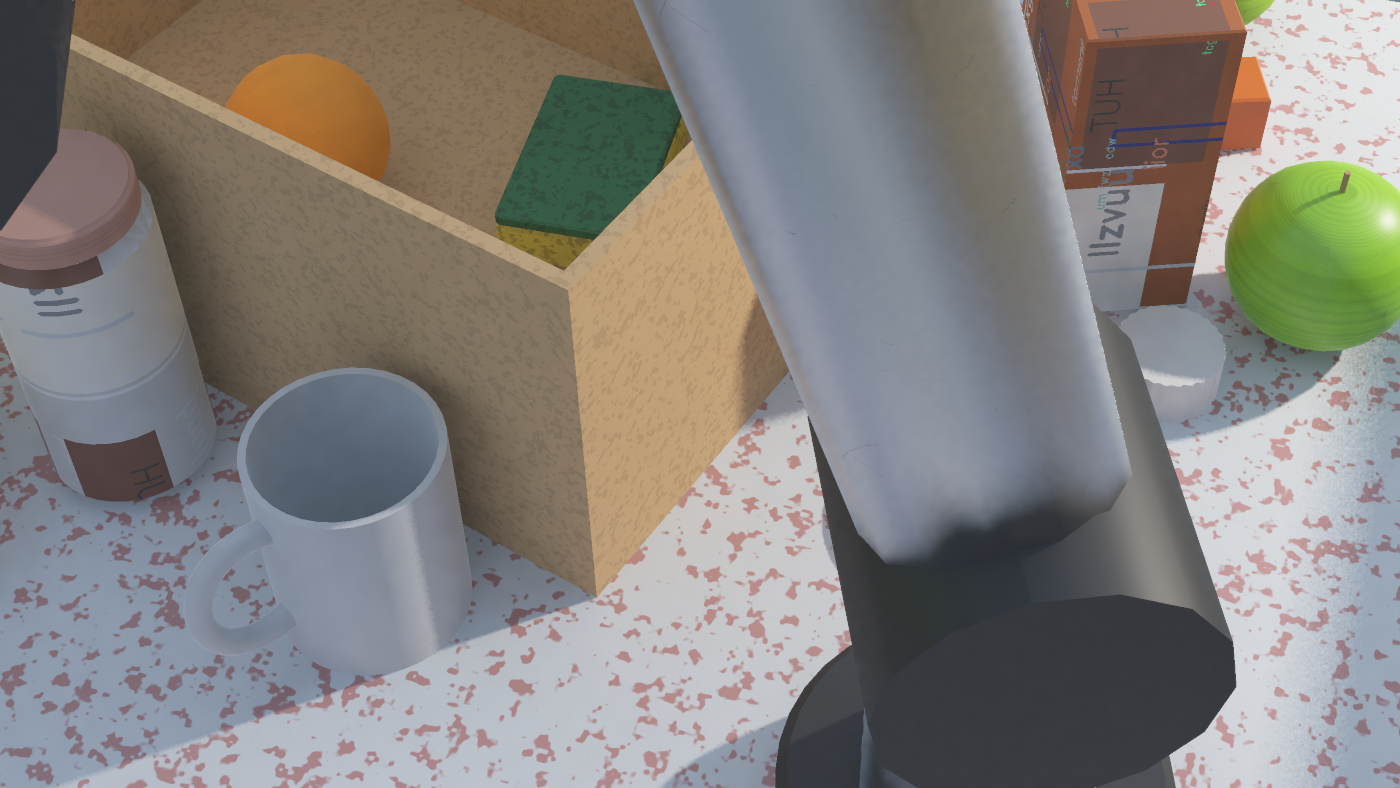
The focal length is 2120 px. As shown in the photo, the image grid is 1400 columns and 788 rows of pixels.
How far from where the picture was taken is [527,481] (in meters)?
0.78

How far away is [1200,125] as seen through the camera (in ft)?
2.71

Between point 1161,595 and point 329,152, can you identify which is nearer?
point 1161,595

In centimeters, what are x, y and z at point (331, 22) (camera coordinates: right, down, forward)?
(-18.0, -18.2, 103.6)

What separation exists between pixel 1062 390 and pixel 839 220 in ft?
0.31

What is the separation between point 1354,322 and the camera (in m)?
0.85

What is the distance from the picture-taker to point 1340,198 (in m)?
0.84

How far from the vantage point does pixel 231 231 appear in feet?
2.58

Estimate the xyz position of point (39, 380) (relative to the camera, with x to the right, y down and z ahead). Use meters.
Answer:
(-0.246, -0.005, 0.789)

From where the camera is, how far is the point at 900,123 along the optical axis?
0.44 meters

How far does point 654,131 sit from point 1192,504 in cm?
28.8

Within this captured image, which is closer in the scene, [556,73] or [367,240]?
[367,240]

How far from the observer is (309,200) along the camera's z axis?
29.14 inches

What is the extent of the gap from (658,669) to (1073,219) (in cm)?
25.1

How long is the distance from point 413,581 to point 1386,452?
1.287ft

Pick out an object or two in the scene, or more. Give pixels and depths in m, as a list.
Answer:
- mug [346,570]: 0.740 m
- box [1137,132]: 0.827 m

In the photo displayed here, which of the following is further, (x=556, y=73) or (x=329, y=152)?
(x=556, y=73)

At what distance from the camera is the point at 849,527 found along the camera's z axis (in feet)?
1.99
